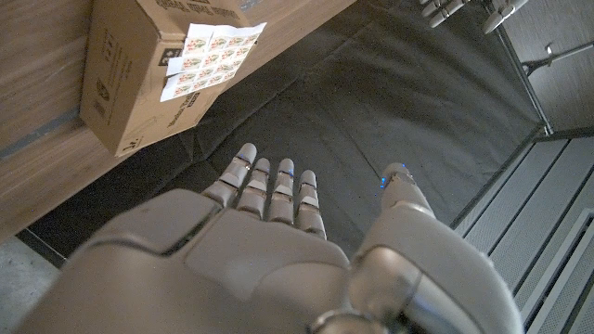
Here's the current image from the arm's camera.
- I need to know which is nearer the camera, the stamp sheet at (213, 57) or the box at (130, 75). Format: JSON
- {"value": "box"}
